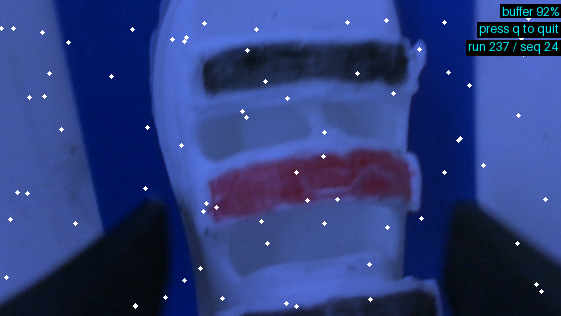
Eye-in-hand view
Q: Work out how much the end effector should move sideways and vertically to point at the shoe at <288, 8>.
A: left: 0.3 cm; up: 5.1 cm
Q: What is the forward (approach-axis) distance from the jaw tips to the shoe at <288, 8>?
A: approximately 1.7 cm
